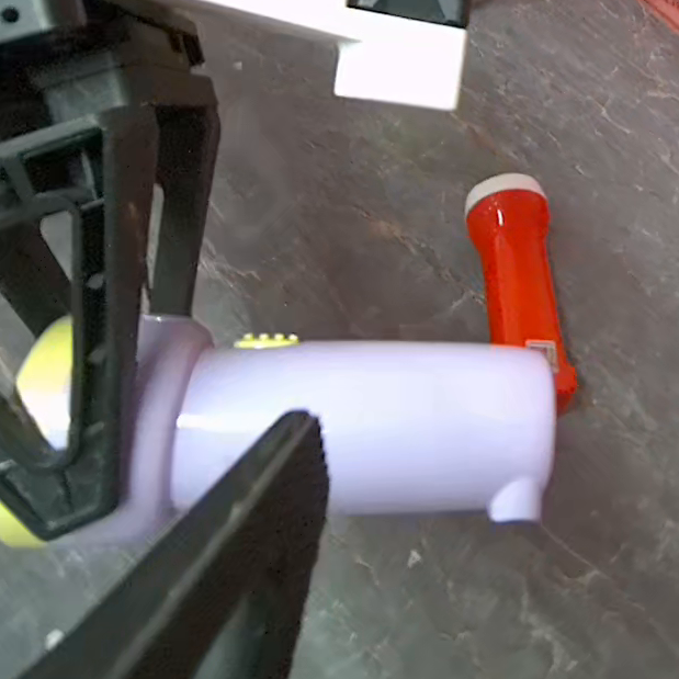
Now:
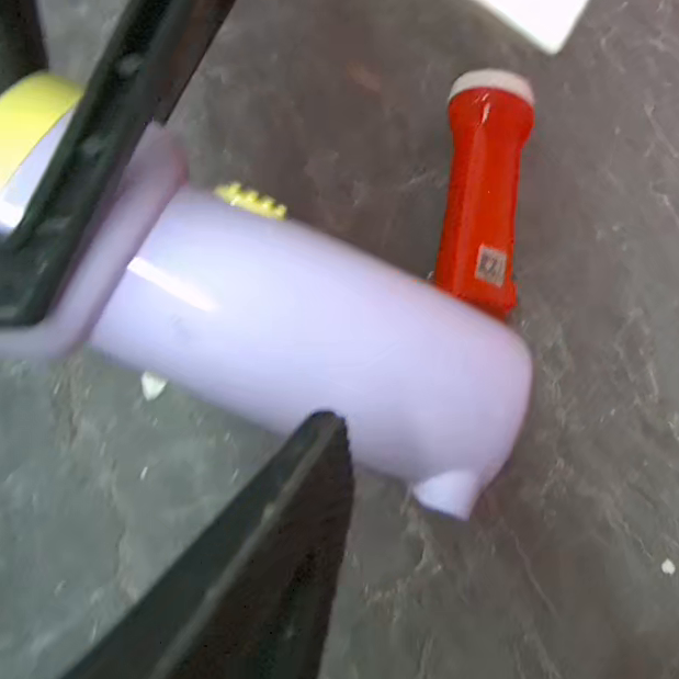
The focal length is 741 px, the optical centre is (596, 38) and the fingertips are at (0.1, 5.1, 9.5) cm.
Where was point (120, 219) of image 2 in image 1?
[154, 397]
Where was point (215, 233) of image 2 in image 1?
[240, 374]
